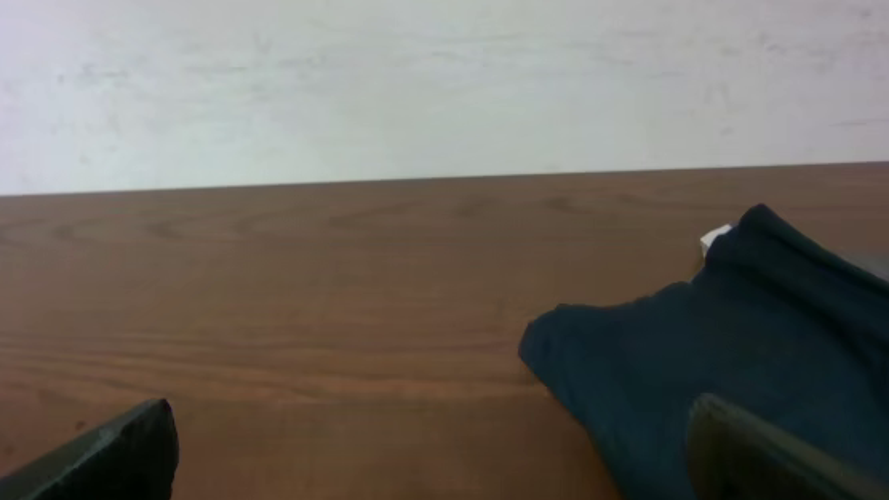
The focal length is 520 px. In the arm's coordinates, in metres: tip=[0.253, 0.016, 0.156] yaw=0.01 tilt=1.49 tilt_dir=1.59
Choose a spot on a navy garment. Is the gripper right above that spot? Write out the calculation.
Navy garment: pixel (792, 334)
Where the gripper would land: below the image
Error right in the image ≈ 0.210 m
Error up in the image ≈ 0.185 m
Image right, in the arm's axes = (cos(yaw), sin(yaw)) = (cos(0.01), sin(0.01)) = (1.000, 0.010)
Image up, in the arm's axes = (-sin(yaw), cos(yaw)) = (-0.010, 1.000)
Move = error right × image right + error up × image up = 0.210 × (1.000, 0.010) + 0.185 × (-0.010, 1.000) = (0.208, 0.187) m
Goal = tip + move = (0.253, 0.016) + (0.208, 0.187) = (0.461, 0.203) m
Distance to move = √(0.208² + 0.187²) = 0.280 m
Lined up (within 0.02 m)? 0.280 ≥ 0.02, so no
